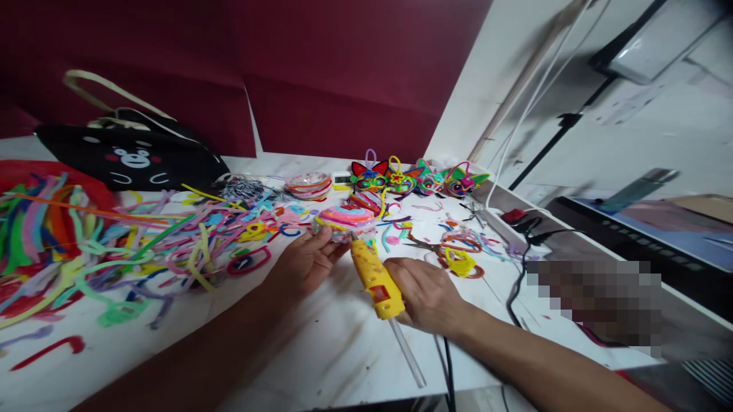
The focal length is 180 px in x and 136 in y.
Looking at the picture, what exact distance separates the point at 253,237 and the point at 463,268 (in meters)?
0.382

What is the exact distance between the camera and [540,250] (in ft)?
1.202

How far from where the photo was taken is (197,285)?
0.793 ft

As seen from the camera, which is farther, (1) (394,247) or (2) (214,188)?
(2) (214,188)

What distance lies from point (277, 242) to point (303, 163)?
331mm

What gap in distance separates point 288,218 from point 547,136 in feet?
2.867

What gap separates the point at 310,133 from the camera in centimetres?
60.8

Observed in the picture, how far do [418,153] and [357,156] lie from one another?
22.5 cm

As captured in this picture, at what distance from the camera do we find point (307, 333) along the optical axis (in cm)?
22.0

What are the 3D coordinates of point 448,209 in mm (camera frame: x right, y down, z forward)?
(217, 4, 513)

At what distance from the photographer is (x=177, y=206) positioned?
38.8cm

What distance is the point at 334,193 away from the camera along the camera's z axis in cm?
53.1

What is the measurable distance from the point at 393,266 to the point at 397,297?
0.039 meters

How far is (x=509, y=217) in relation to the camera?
435 mm

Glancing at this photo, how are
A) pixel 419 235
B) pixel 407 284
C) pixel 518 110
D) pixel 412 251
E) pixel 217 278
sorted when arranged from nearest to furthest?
1. pixel 407 284
2. pixel 217 278
3. pixel 412 251
4. pixel 419 235
5. pixel 518 110

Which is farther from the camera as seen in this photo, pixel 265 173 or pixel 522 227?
pixel 265 173

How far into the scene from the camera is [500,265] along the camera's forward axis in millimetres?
354

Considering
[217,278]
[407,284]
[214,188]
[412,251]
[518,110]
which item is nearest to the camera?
[407,284]

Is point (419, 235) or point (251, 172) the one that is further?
point (251, 172)

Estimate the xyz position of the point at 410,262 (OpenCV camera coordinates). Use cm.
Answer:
(4.5, 8.5, 21.3)

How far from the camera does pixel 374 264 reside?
0.193 metres

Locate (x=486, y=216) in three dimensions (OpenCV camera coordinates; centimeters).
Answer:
(30.6, 2.9, 48.1)

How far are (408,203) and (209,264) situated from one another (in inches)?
17.89
